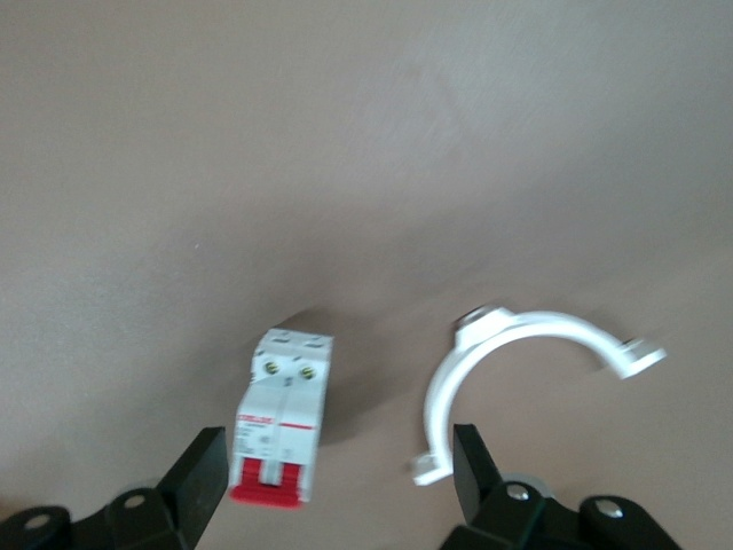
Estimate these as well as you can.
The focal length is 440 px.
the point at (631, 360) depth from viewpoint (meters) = 0.243
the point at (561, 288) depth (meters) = 0.250
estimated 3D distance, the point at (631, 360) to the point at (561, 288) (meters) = 0.054
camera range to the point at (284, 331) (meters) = 0.247
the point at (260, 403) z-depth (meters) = 0.200
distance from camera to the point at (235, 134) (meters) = 0.227
